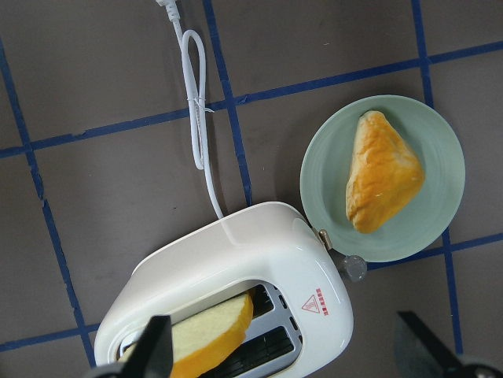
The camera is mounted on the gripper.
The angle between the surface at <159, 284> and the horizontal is 88°.
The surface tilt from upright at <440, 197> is 61°.
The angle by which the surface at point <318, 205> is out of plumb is 58°.
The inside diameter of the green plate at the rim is 190 millimeters.
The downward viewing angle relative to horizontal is 80°.
